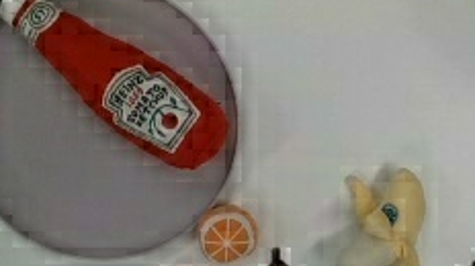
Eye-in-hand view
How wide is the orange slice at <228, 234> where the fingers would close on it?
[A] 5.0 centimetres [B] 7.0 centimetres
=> A
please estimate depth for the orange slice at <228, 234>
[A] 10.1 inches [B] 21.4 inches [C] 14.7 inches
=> B
